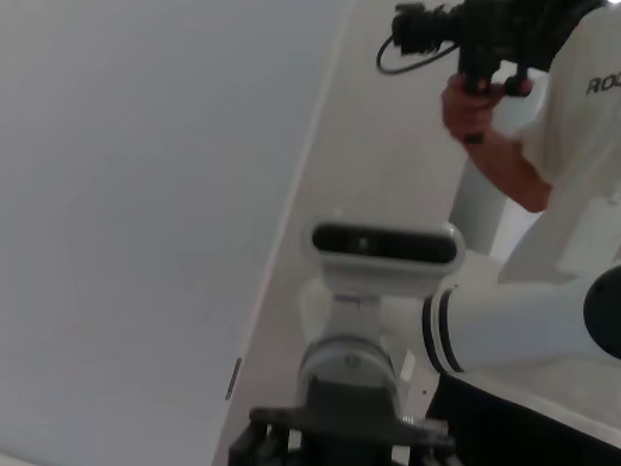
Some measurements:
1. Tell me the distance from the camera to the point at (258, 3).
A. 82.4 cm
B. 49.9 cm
A
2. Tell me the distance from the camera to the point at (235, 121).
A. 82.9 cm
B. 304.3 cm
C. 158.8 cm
A
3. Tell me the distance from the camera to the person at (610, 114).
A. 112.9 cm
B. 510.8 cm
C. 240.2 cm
A
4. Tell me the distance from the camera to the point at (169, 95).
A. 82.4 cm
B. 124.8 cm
A
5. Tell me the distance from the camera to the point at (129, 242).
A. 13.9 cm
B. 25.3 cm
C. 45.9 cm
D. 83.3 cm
D
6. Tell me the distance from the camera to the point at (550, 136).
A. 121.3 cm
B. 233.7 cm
A
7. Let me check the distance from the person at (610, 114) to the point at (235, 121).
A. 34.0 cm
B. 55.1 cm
B
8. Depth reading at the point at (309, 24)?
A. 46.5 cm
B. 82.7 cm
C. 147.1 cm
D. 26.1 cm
B
